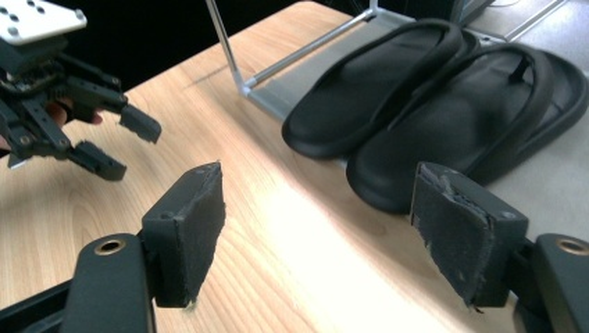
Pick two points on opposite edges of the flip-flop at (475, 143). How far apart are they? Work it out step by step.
Physical span ≈ 10.4 cm
Endpoints: (433, 83), (499, 176)
Apparent span = √((499 - 433)² + (176 - 83)²) = 114 px
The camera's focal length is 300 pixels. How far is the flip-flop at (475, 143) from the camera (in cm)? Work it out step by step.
Depth = focal length · physical span / apparent span = 300 · 10.4 / 114 = 27.4 cm
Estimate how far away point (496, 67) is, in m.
0.332
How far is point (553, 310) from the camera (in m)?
0.053
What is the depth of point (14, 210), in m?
0.349
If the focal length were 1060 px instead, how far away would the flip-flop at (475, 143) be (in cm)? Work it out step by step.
Depth = focal length · physical span / apparent span = 1060 · 10.4 / 114 = 96.7 cm
